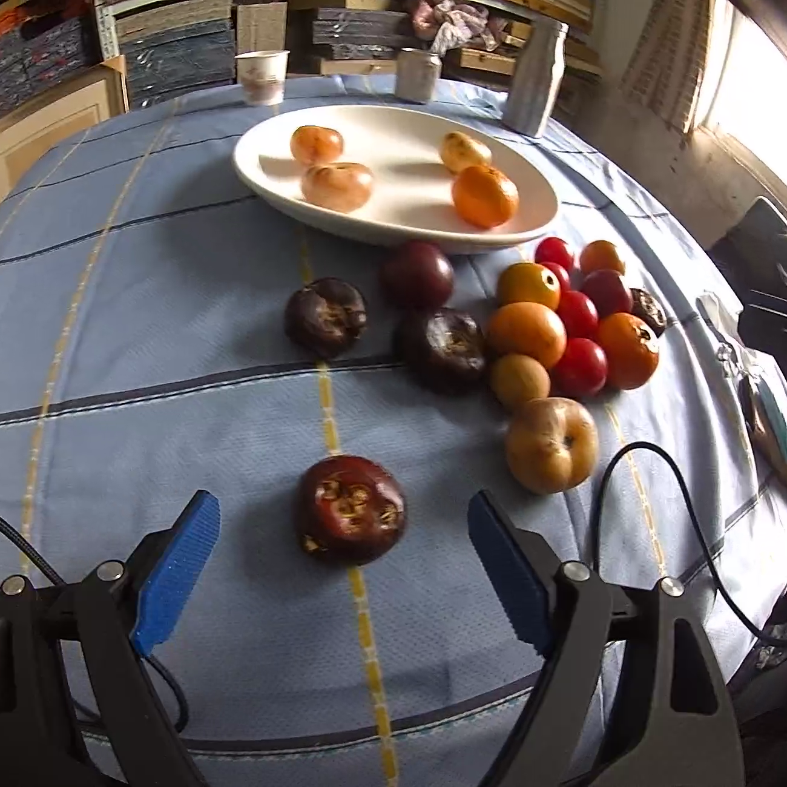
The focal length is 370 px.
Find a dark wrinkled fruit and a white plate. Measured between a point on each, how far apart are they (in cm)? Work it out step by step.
Dark wrinkled fruit: pixel (349, 501), depth ≈ 12.5 cm
White plate: pixel (396, 143), depth ≈ 30.1 cm
Gap across the image ≈ 29.1 cm
Depth gap = 30.1 − 12.5 = 17.6 cm
Total distance = √(gap across the image² + depth gap²) = √(29.1² + 17.6²) = 34.0 cm
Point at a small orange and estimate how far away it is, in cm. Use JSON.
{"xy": [484, 195], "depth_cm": 20.3}
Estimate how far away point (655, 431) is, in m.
0.167
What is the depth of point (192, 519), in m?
0.094
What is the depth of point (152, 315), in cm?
18.9
